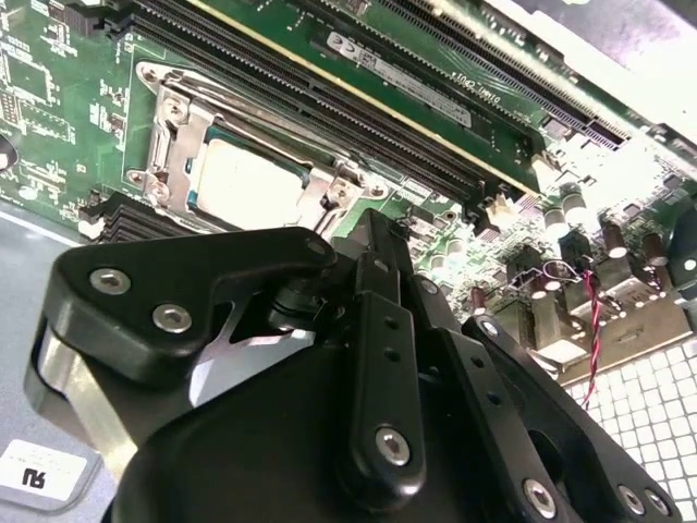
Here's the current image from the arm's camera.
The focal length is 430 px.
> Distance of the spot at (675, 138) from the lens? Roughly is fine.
Approx. 7 cm.
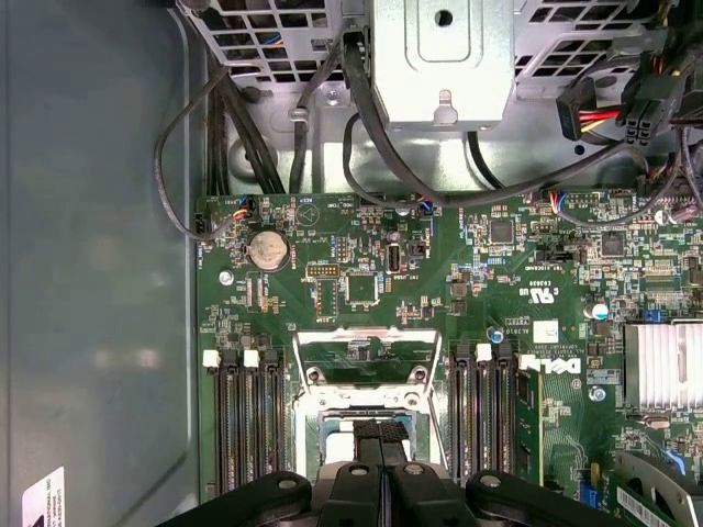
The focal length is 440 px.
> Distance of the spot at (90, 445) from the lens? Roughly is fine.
Approx. 15 cm.
